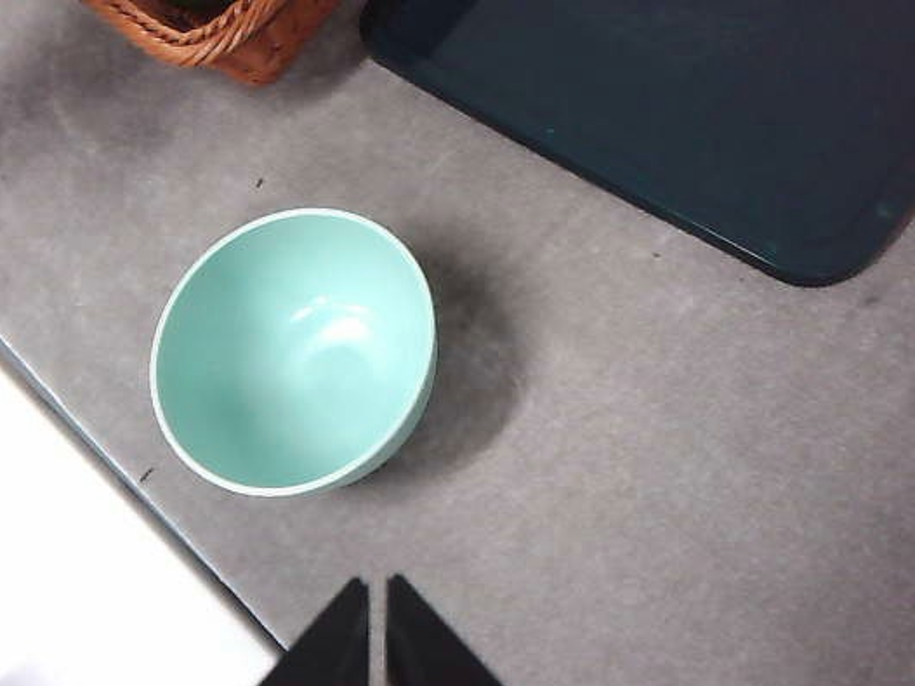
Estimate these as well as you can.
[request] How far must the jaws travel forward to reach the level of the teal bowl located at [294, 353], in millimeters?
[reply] Close to 242 mm.
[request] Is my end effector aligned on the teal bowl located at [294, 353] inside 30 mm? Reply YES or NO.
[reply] NO
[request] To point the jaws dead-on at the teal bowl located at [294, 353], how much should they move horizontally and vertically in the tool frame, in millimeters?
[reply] Go 37 mm left and 32 mm down.
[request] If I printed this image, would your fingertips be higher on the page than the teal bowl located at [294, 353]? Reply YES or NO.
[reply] NO.
